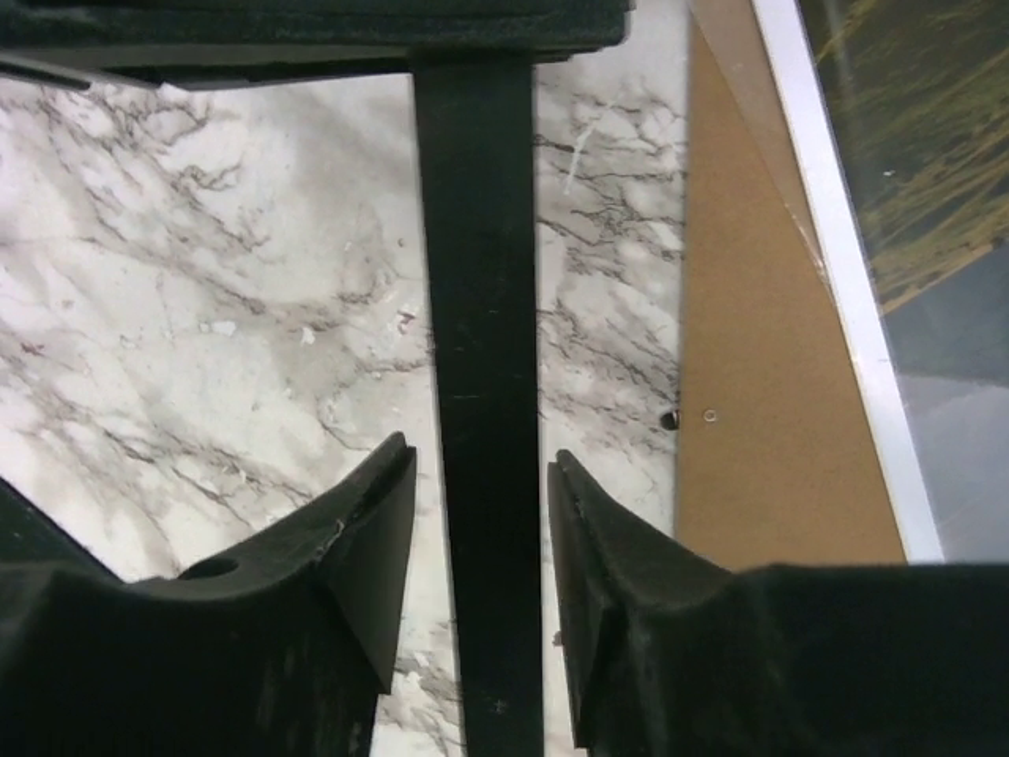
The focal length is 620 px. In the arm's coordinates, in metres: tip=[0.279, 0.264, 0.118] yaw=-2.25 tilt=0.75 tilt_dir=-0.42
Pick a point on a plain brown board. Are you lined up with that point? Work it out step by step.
Plain brown board: pixel (779, 480)
Where the gripper would land if lowered straight down: (485, 464)
Offset right in the picture ≈ 0.085 m
Offset up in the picture ≈ -0.030 m
Picture right, in the arm's axes = (cos(yaw), sin(yaw)) = (cos(-2.25), sin(-2.25)) = (-0.628, -0.778)
Picture up, in the arm's axes = (-sin(yaw), cos(yaw)) = (0.778, -0.628)
Move = offset right · picture right + offset up · picture up = 0.085 · (-0.628, -0.778) + (-0.030) · (0.778, -0.628) = (-0.077, -0.047) m
Target = tip + move = (0.279, 0.264) + (-0.077, -0.047) = (0.202, 0.217) m
Distance to move = √((-0.077)² + (-0.047)²) = 0.090 m
Lined up (within 0.02 m)? 0.090 ≥ 0.02, so no
